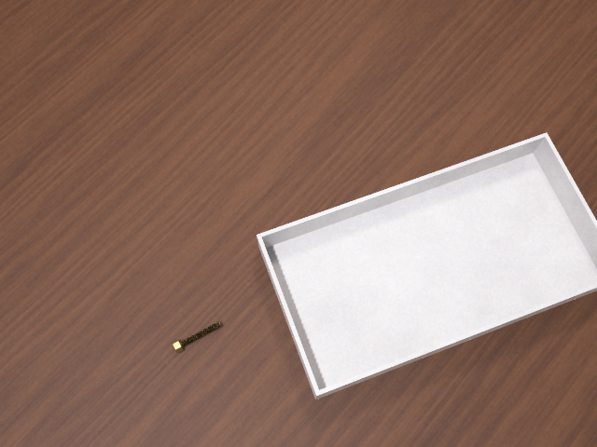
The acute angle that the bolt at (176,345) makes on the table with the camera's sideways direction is 29°.
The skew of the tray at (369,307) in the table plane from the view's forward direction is 70°.
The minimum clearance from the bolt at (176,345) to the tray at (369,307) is 3.6 centimeters.
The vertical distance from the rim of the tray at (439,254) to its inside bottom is 2.2 centimeters.
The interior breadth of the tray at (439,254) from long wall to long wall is 9.1 centimeters.
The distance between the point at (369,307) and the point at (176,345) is 11.3 centimeters.
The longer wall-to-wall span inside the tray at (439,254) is 18.2 centimeters.
